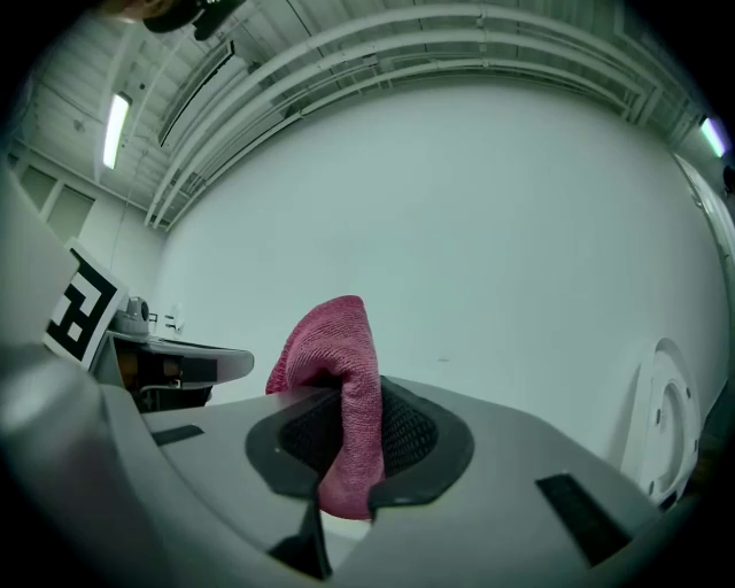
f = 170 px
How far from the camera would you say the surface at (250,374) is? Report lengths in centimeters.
It's 46.8 cm away.

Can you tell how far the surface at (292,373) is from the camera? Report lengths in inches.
Roughly 3.5 in from the viewpoint.

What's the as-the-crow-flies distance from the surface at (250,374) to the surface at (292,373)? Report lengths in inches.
I'd say 21.7 in.

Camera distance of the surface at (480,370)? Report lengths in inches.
12.1 in from the camera.

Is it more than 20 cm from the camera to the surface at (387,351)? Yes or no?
Yes.

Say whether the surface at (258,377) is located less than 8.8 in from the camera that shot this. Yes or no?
No.

